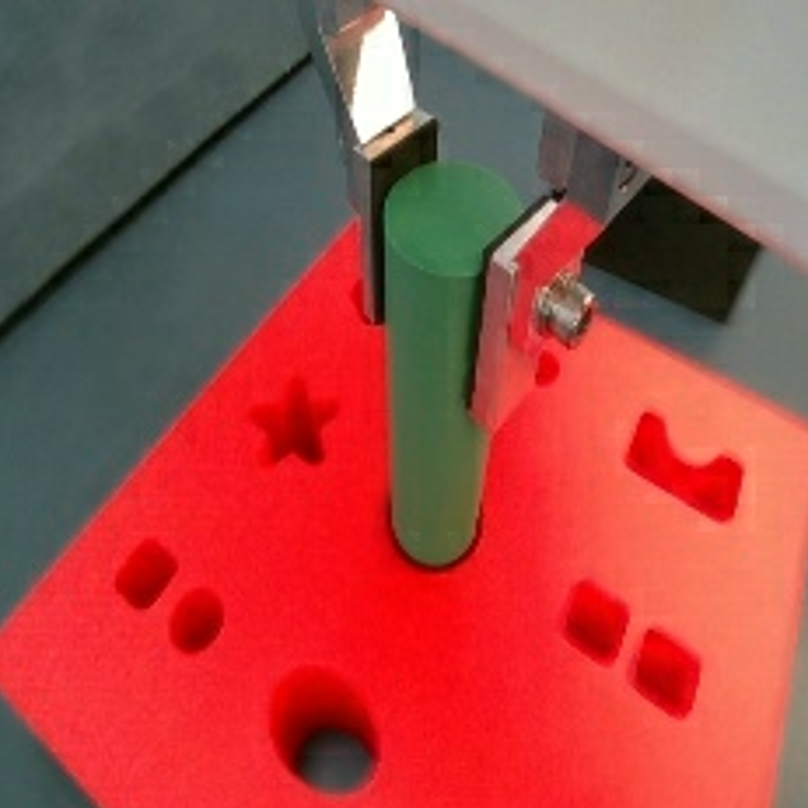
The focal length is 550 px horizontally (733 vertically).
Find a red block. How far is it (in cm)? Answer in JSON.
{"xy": [592, 701], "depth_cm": 17.2}
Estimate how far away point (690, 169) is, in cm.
6.7
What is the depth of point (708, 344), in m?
0.32
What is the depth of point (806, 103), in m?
0.06
